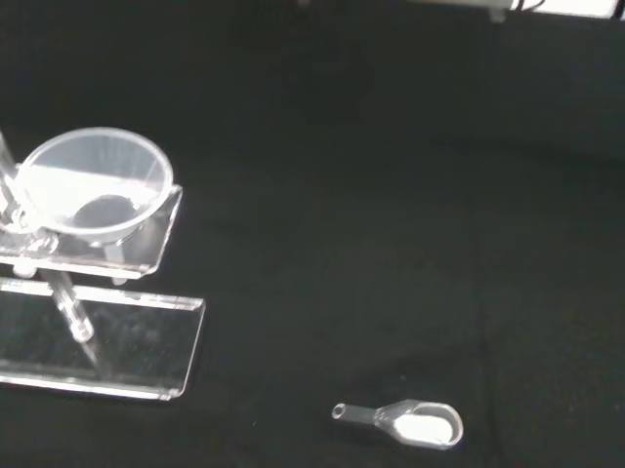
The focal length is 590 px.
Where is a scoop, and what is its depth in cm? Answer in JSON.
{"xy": [405, 422], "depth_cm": 49.1}
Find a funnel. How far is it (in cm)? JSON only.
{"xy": [94, 184], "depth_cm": 40.4}
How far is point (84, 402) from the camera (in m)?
0.499
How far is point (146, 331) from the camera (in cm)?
54.1
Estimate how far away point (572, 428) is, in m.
0.513
